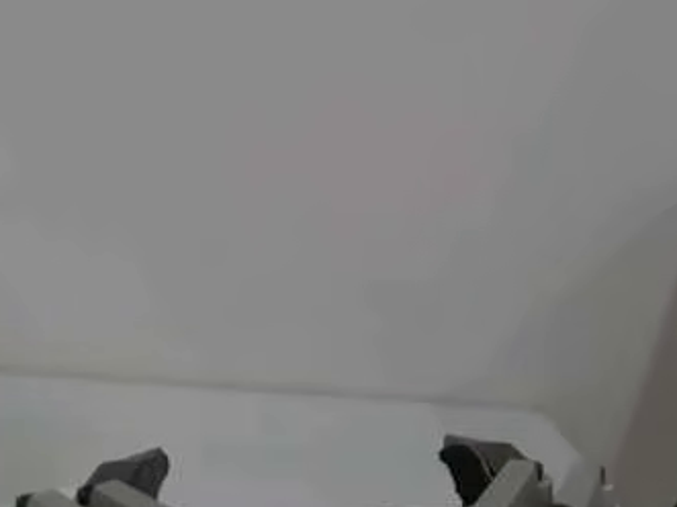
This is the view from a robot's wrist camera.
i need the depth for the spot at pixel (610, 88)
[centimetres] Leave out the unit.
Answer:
52.5
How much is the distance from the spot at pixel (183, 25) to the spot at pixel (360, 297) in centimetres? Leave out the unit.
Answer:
25.0
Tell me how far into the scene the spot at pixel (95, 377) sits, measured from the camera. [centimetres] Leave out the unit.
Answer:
56.2
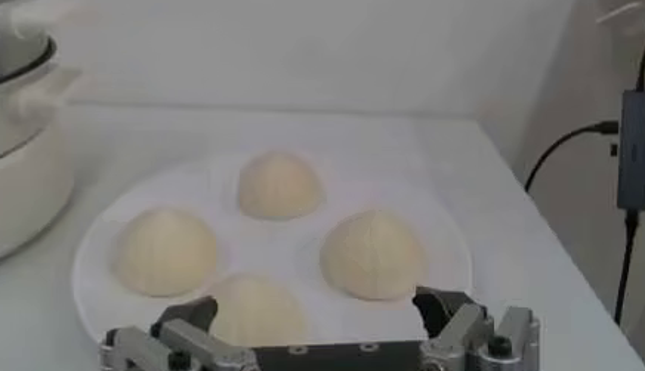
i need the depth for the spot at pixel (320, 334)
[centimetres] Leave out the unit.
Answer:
34.3
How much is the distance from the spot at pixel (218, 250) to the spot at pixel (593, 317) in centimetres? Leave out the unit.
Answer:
29.9
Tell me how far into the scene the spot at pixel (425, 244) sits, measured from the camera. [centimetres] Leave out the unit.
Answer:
41.7
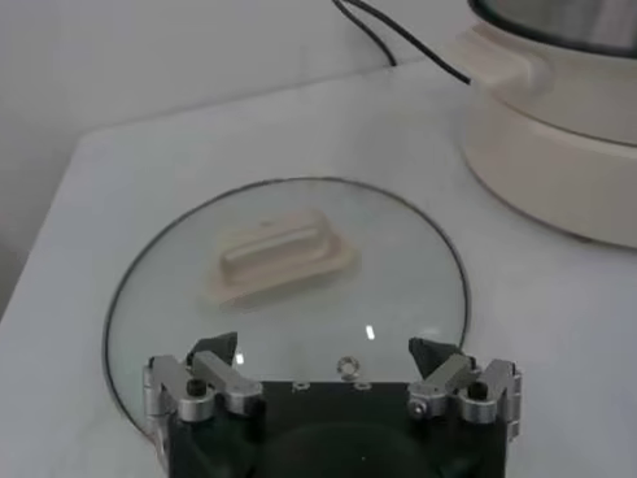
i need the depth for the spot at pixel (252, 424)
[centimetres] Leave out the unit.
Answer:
13.9
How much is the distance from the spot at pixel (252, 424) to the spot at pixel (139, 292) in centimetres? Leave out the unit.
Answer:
25.2
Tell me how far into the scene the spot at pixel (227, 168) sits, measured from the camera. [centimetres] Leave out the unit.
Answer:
47.9
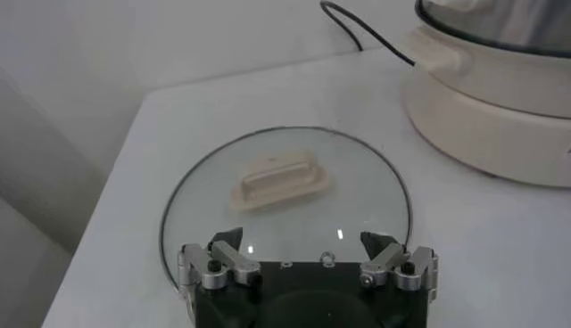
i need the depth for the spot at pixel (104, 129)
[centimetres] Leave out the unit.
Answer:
64.8
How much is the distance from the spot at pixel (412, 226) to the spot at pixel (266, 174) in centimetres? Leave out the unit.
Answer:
16.3
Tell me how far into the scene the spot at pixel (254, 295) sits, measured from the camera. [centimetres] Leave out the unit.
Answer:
14.1
